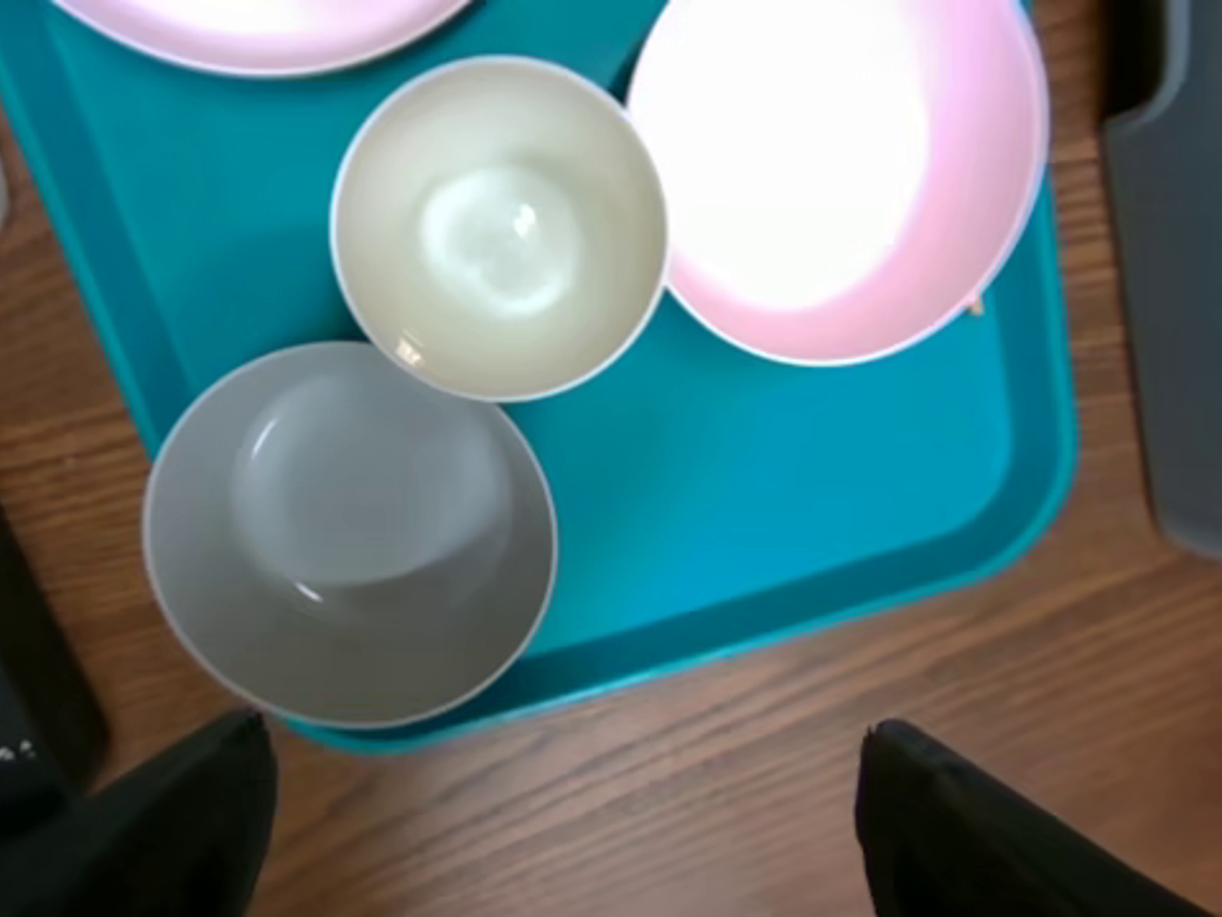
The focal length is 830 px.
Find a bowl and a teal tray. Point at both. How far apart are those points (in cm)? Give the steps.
Bowl: pixel (350, 518), depth ≈ 28.5 cm
Teal tray: pixel (790, 497), depth ≈ 30.0 cm
Offset in the image plane ≈ 15.6 cm
Depth offset = 30.0 - 28.5 = 1.5 cm
Straight-line distance = √(offset in the image plane² + depth offset²) = √(15.6² + 1.5²) = 15.7 cm
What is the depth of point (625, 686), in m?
0.32
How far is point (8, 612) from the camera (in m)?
0.27
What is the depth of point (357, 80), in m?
0.25
